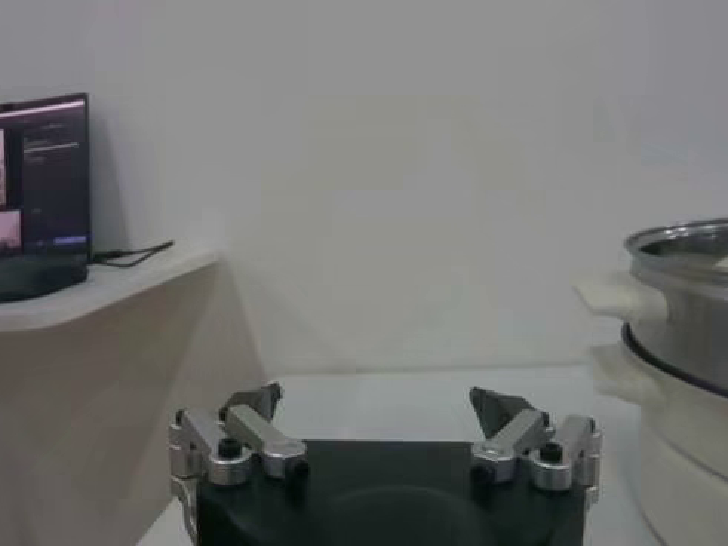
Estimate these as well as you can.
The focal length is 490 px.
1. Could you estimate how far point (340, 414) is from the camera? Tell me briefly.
Roughly 62.1 cm.
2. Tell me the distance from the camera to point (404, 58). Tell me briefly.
Estimated at 65.9 cm.
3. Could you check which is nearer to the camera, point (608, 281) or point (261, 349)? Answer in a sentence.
Point (608, 281) is closest.
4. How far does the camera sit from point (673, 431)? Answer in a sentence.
I'd estimate 32.0 cm.
